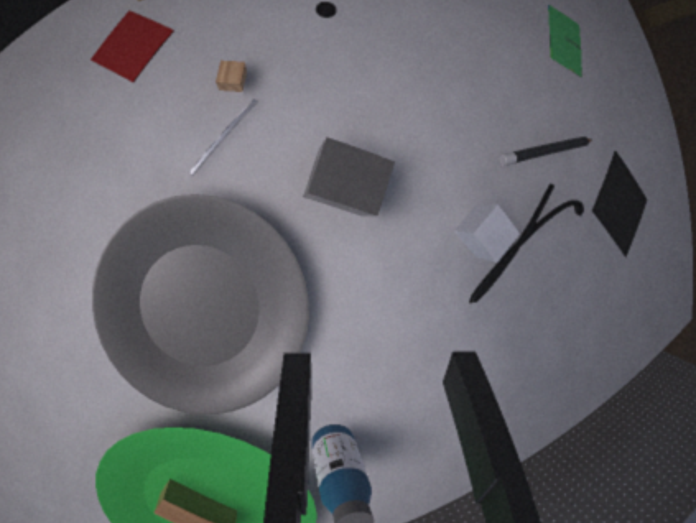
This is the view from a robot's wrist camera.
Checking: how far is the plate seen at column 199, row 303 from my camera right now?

27.1cm

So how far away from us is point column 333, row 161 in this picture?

23.6cm

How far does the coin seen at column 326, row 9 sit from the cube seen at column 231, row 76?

11.2cm

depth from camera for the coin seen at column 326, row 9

26.1cm

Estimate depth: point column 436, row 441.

34.0cm

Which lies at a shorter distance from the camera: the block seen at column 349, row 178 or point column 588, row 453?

the block seen at column 349, row 178

